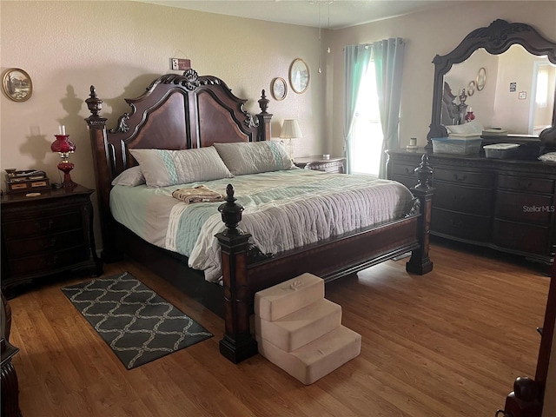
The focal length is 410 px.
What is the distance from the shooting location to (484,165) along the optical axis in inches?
149

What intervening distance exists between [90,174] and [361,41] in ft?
12.0

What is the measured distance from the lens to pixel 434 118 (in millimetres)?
4590

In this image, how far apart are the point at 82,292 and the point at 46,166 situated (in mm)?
1227

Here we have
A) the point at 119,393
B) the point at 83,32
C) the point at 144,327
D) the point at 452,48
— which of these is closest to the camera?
the point at 119,393

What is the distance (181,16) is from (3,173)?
2.29 meters

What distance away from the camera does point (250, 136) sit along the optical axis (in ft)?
16.1

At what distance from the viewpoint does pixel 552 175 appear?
3385mm

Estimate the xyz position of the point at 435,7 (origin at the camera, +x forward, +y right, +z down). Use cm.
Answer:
(440, 169, -216)

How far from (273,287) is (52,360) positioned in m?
1.36

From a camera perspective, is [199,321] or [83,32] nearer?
[199,321]

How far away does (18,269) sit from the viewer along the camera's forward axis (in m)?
3.24

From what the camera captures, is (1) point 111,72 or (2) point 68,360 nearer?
(2) point 68,360

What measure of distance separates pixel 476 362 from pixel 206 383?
1505mm

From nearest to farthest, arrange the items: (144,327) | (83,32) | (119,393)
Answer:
1. (119,393)
2. (144,327)
3. (83,32)

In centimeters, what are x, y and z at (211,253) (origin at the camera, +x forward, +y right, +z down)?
(247, -40, 27)

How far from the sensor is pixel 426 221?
346 cm

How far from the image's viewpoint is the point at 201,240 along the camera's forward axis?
2555mm

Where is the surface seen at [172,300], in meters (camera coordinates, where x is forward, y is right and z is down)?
(3.15, -0.81, 0.70)

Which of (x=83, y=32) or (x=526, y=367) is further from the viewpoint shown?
(x=83, y=32)

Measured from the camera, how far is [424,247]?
3.51 meters

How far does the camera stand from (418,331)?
8.68 feet

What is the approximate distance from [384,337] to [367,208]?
99cm
